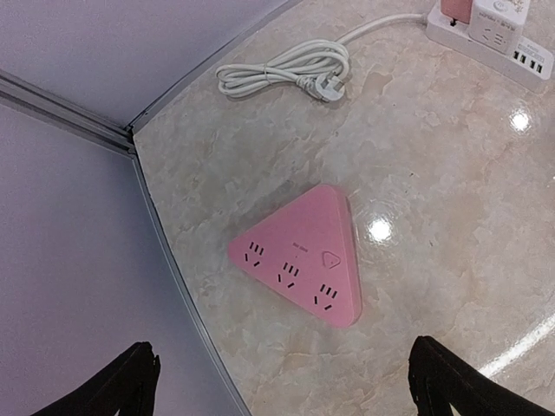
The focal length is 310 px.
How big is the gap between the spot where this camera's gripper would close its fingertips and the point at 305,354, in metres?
0.233

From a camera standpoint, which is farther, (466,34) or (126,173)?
(126,173)

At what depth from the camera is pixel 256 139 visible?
369mm

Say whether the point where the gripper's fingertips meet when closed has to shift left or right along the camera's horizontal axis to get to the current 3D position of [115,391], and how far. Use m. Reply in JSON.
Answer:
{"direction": "left", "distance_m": 0.047}

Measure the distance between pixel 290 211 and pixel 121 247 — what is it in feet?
0.779

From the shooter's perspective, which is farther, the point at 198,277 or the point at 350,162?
the point at 198,277

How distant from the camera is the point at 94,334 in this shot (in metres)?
0.253

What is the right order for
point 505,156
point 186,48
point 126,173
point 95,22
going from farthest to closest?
point 126,173 > point 186,48 > point 95,22 > point 505,156

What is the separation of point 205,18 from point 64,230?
34.8 cm

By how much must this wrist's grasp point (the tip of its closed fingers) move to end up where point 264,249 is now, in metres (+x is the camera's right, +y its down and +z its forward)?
(-0.016, -0.010, 0.207)

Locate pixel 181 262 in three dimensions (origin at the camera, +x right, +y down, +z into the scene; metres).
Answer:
(-0.125, 0.069, 0.378)

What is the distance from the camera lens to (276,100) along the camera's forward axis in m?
0.369

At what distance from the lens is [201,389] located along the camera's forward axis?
12.69 inches

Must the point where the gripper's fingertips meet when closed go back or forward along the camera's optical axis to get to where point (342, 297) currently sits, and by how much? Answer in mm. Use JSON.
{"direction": "forward", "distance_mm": 171}

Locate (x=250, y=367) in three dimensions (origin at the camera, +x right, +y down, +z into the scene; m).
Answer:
(-0.033, 0.184, 0.320)

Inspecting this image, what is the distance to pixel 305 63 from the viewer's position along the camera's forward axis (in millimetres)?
336

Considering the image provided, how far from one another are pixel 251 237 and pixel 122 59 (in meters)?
0.327

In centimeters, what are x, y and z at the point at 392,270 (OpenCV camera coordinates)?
(11.2, 6.2, 28.5)

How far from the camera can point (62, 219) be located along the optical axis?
0.300 m

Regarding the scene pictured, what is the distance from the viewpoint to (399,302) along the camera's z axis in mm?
277

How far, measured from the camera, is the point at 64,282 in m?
0.257

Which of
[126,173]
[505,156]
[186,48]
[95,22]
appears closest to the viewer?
[505,156]

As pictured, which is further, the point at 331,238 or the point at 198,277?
the point at 198,277

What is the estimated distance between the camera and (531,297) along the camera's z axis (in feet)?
0.733

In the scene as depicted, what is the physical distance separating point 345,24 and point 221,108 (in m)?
0.205

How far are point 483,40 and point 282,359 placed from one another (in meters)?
0.414

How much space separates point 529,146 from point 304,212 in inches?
10.11
